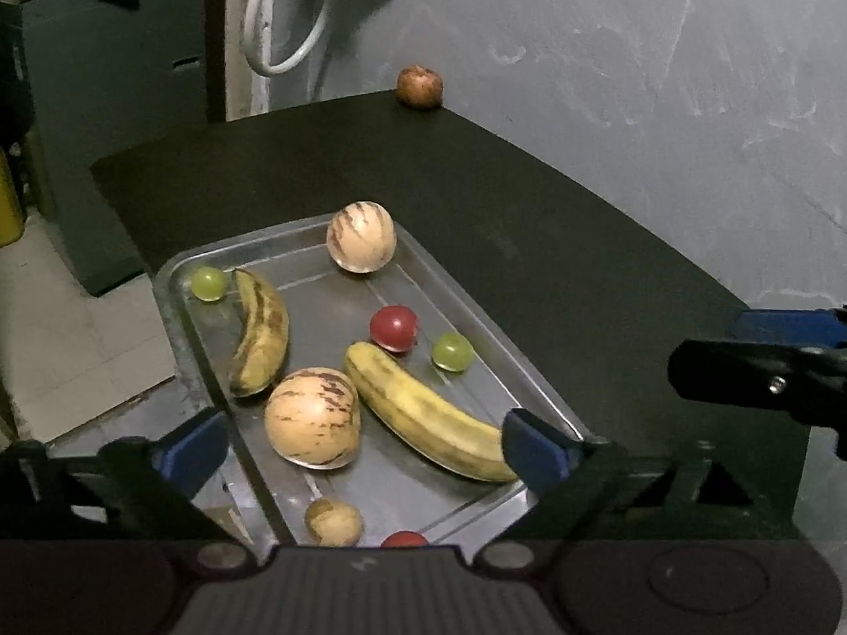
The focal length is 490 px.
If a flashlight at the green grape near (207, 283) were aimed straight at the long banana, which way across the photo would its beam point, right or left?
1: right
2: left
1
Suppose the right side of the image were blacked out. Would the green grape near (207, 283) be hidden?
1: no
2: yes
1
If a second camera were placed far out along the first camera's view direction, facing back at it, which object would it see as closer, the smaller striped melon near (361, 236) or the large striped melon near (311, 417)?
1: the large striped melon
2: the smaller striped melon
2
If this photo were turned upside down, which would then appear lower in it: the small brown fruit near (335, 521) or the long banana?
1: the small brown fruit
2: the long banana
2
